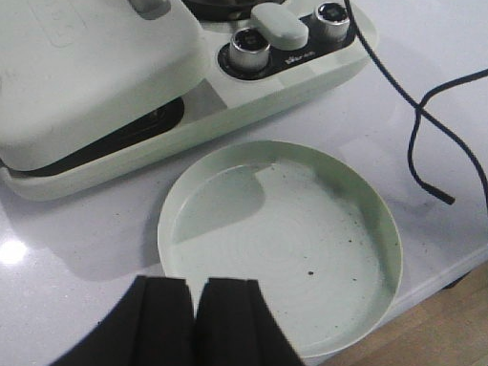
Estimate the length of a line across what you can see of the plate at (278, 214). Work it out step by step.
Physical span ~ 18.4 cm
Edge pixels: (175, 184), (393, 296)
Span in the image = sqrt((393 - 175)**2 + (296 - 184)**2) = 245 px
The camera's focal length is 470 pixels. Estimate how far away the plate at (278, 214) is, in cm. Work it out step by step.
Depth = focal length * physical span / span in the image = 470 * 18.4 / 245 = 35.3 cm
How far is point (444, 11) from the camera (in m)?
0.533
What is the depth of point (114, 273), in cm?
35.8
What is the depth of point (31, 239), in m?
0.370
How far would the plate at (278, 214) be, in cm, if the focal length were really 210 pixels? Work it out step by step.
Depth = focal length * physical span / span in the image = 210 * 18.4 / 245 = 15.8 cm
